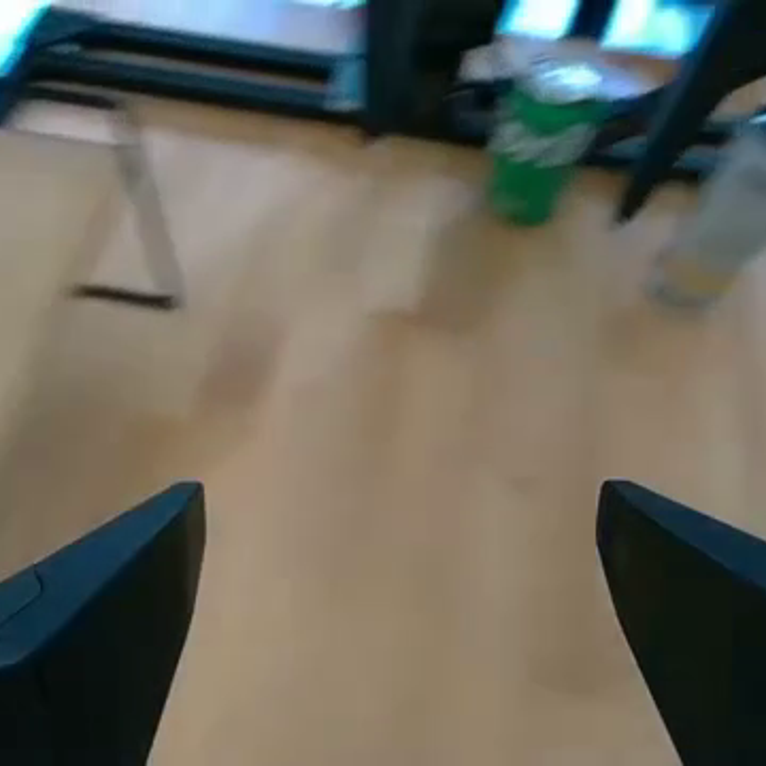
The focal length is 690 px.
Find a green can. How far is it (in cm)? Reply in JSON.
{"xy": [552, 109], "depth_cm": 46.8}
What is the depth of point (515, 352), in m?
0.510
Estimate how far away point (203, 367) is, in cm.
49.7
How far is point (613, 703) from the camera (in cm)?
39.3
